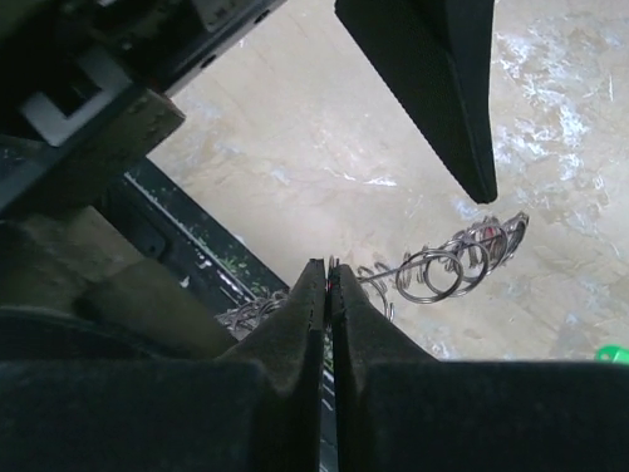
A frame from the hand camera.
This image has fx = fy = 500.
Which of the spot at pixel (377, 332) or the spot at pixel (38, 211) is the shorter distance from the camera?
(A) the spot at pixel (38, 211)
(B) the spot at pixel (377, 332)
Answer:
B
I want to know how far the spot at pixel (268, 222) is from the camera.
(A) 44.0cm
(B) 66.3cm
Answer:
A
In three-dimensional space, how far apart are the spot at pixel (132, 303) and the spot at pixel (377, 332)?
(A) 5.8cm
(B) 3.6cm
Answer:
A
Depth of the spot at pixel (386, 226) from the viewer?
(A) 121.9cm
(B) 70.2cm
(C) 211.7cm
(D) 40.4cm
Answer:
D
